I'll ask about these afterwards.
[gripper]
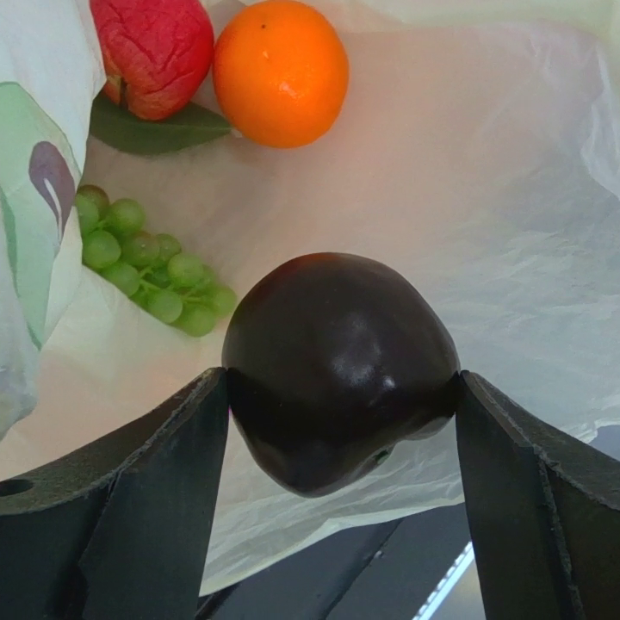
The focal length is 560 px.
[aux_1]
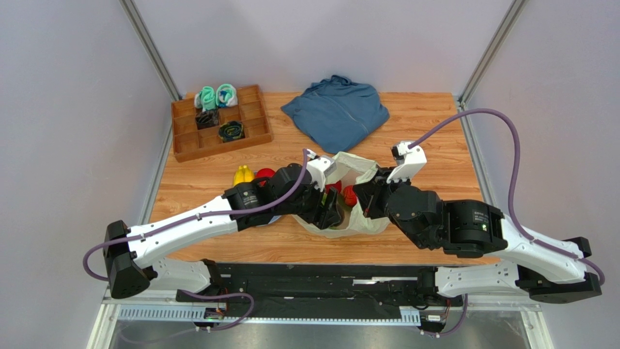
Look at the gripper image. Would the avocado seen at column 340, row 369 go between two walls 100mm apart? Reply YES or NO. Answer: YES
